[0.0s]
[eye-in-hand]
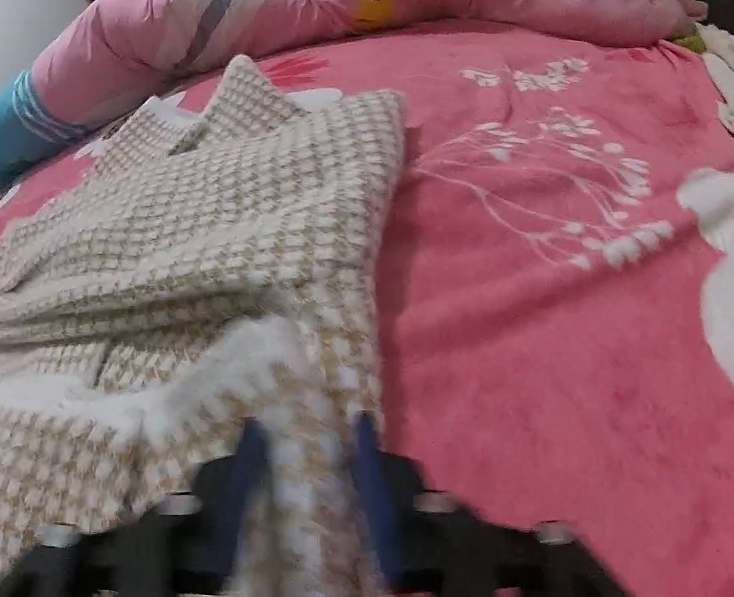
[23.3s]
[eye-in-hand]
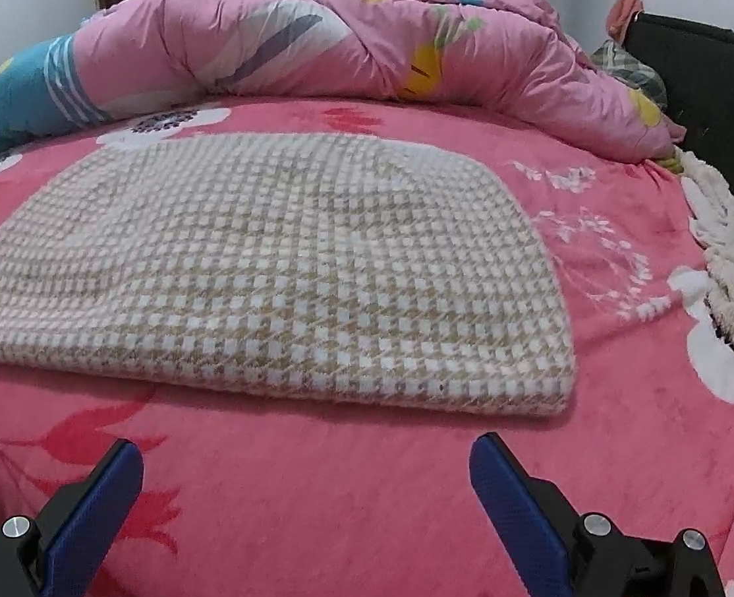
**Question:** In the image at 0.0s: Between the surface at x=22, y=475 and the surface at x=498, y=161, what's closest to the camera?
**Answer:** The nearer one is the surface at x=22, y=475.

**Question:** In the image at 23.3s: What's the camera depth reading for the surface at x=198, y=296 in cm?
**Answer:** It's about 21.5 centimeters away.

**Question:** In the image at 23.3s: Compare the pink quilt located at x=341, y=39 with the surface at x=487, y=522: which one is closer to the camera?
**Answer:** The surface at x=487, y=522 is nearer.

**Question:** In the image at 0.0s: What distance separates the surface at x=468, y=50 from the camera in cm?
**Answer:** Roughly 43.8 centimeters from the viewpoint.

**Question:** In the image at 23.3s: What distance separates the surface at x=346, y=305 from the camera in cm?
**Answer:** It's about 22.5 centimeters away.

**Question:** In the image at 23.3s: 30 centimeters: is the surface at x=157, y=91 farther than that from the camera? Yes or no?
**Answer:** Yes

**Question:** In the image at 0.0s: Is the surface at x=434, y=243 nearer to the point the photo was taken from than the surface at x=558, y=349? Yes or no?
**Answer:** No

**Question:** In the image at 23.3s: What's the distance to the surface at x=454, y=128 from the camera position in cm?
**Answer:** Its depth is about 60.3 centimeters.

